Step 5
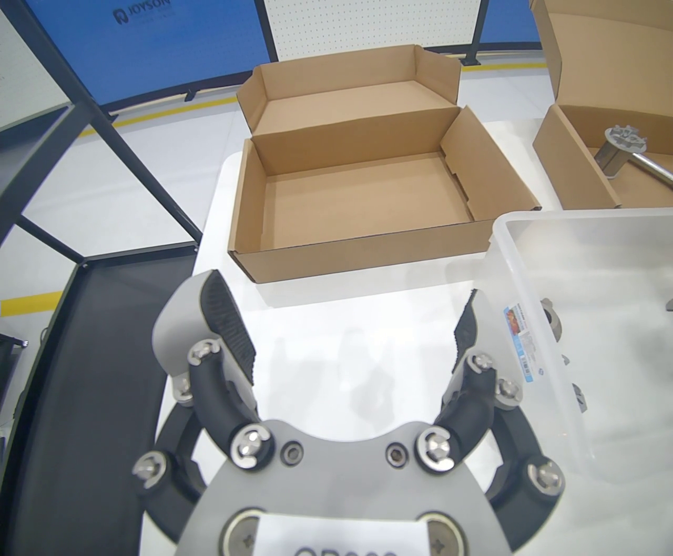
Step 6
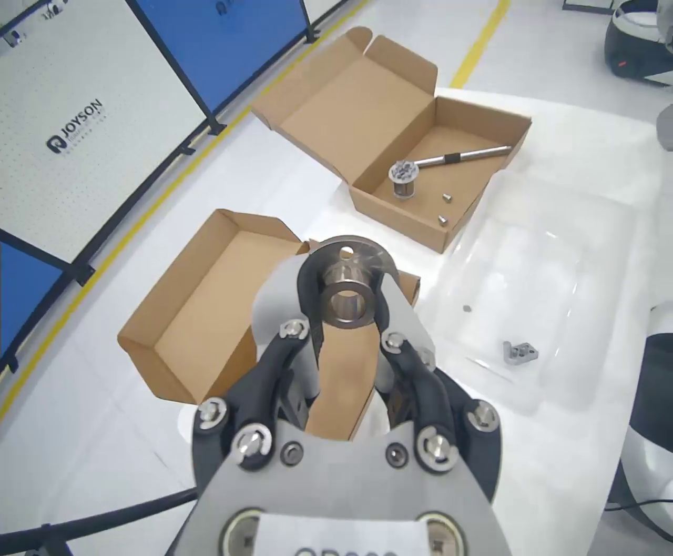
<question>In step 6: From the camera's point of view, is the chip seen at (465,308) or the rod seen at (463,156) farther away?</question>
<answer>The rod is more distant.</answer>
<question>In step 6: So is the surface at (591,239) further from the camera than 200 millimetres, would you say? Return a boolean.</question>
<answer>True</answer>
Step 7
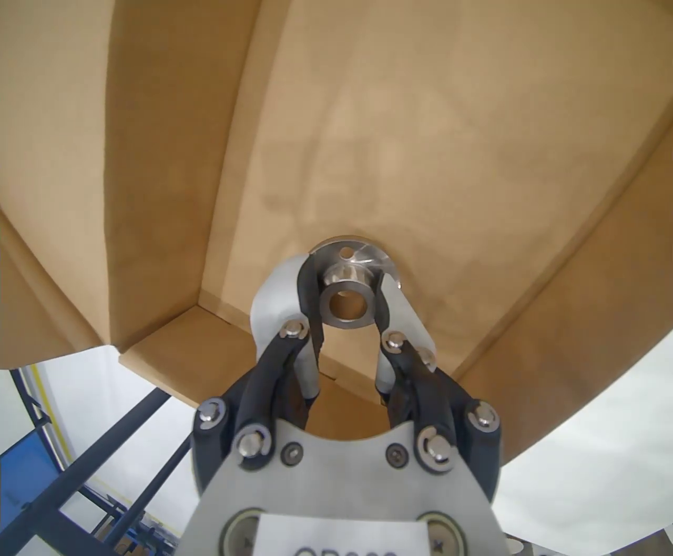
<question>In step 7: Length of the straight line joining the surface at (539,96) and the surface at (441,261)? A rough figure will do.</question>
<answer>Around 86 millimetres.</answer>
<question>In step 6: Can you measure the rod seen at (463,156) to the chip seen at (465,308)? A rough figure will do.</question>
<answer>~317 millimetres</answer>
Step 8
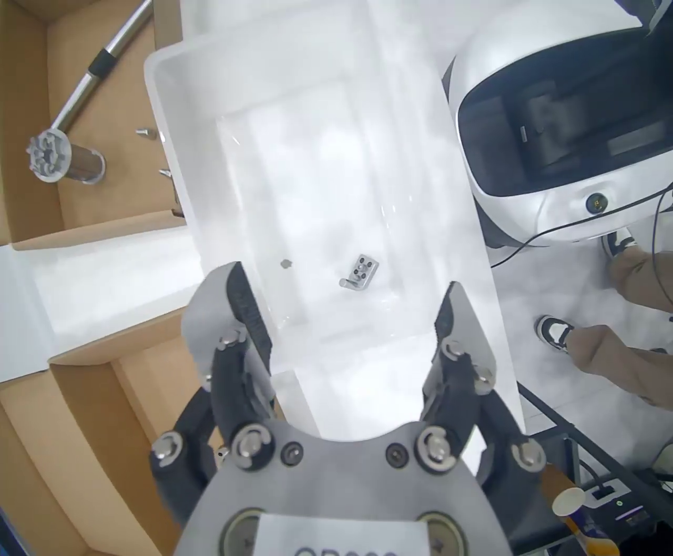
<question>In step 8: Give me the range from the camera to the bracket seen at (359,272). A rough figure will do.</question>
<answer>304 millimetres.</answer>
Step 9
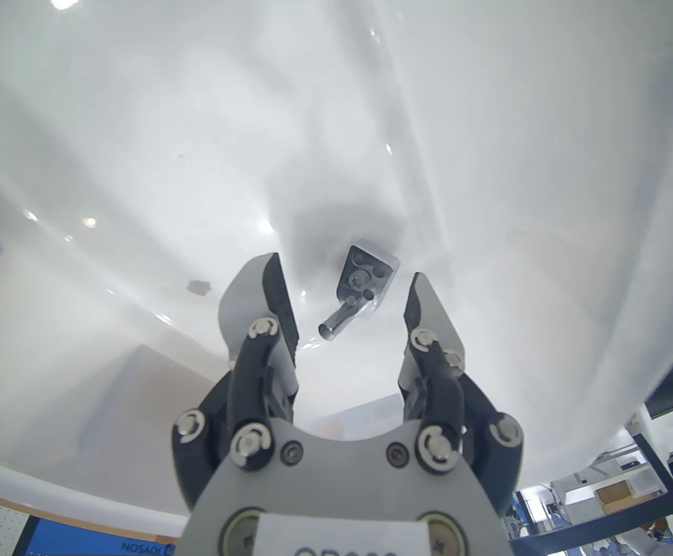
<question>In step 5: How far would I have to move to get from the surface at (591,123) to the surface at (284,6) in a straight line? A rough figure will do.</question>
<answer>Just about 1135 millimetres.</answer>
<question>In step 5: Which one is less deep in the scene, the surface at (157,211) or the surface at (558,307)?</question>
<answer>That would be the surface at (558,307).</answer>
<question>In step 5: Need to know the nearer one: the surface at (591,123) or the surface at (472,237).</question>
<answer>It looks like the surface at (472,237) is nearer.</answer>
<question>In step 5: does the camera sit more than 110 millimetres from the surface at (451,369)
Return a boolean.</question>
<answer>True</answer>
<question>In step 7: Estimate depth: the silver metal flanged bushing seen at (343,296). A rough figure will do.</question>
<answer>Somewhere near 136 millimetres.</answer>
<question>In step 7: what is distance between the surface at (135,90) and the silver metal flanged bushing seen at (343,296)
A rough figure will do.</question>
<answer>I'd say 122 millimetres.</answer>
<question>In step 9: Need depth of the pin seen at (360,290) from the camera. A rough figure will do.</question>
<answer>Roughly 125 millimetres from the viewpoint.</answer>
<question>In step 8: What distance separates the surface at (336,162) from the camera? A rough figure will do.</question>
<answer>It's 290 millimetres away.</answer>
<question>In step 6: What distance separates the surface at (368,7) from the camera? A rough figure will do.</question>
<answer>Maybe 2060 millimetres.</answer>
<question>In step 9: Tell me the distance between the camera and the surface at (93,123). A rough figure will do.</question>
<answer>About 85 millimetres from the camera.</answer>
